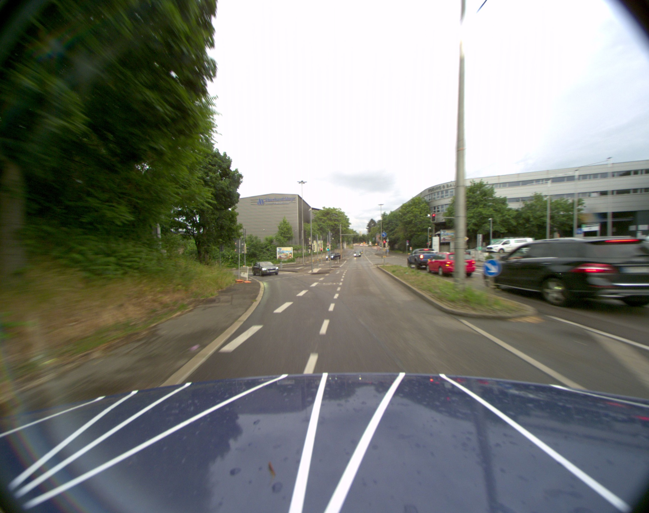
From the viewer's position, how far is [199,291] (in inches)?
397

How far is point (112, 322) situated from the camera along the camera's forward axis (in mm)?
5093

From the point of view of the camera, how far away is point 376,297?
839 centimetres

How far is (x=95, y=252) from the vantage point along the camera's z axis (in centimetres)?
587

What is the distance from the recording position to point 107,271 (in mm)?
5981

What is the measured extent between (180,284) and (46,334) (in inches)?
188

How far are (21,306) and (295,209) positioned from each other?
2207 inches

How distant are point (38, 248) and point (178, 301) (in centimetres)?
358

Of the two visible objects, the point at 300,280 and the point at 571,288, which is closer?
the point at 571,288

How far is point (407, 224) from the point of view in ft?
194

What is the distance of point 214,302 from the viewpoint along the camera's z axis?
8796 millimetres

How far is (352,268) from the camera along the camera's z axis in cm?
2477

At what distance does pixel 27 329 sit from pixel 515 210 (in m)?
60.6

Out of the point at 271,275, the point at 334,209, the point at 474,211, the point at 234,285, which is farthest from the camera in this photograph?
the point at 334,209

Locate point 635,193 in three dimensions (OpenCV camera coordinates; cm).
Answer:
(6005, -1262, 4419)

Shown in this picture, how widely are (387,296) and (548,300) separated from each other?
14.4 feet

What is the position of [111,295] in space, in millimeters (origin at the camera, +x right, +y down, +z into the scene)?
(-4847, 821, 5152)

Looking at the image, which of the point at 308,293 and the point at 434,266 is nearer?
the point at 308,293

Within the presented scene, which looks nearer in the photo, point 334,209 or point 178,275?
point 178,275

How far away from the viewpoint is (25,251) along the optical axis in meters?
4.08

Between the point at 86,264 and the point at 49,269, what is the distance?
0.87m

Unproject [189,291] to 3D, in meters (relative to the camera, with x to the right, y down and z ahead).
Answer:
(-5.26, 1.25, 8.80)

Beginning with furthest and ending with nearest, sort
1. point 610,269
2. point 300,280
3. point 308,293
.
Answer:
point 300,280
point 308,293
point 610,269
